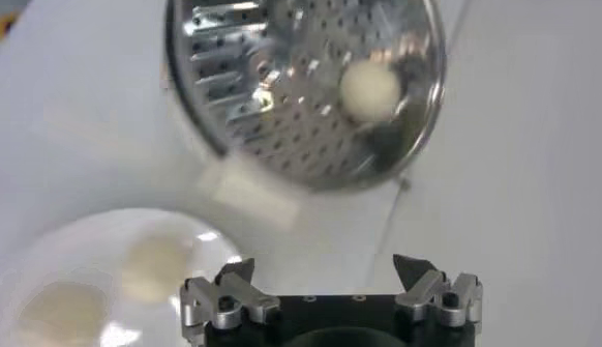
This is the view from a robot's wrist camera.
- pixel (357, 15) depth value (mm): 420
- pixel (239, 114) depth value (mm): 351
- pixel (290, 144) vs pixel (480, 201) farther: pixel (480, 201)
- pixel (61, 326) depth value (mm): 391
